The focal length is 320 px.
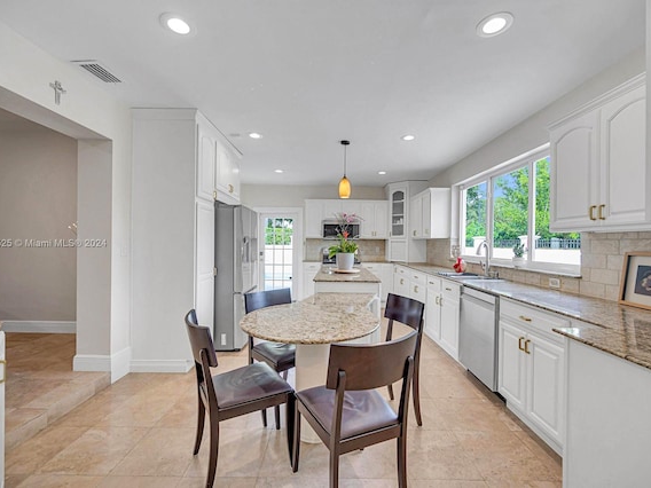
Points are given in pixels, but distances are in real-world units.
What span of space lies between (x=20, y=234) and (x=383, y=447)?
4.63 metres

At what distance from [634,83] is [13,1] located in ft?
10.9

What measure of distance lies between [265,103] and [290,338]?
2173 mm

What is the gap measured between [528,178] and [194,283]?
3.47 meters

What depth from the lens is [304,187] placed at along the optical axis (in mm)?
6712

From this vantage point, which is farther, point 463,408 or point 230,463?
point 463,408

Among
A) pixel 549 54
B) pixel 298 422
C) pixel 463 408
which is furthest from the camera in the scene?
pixel 463 408

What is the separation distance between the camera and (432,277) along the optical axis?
13.2ft

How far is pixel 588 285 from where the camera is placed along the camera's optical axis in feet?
7.95

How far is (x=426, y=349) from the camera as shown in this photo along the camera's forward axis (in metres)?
3.89

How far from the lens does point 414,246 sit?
5994 mm

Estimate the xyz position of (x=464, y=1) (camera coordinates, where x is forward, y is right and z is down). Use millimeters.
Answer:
(1603, 694, -1209)

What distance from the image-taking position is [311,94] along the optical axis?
265 cm

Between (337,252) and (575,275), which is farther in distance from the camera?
(337,252)

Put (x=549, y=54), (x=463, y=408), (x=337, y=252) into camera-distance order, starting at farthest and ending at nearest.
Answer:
(x=337, y=252) > (x=463, y=408) > (x=549, y=54)

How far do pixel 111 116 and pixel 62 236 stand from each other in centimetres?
197

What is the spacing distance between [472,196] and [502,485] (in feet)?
12.0

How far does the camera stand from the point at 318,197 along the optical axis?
6739 millimetres

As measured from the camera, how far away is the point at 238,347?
3.71m

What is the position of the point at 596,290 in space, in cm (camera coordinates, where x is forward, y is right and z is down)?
(234, 198, 34)

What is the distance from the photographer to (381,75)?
2.32m

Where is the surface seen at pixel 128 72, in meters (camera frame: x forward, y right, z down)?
(2.38, -1.45, -1.27)

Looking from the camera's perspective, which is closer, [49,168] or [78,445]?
[78,445]
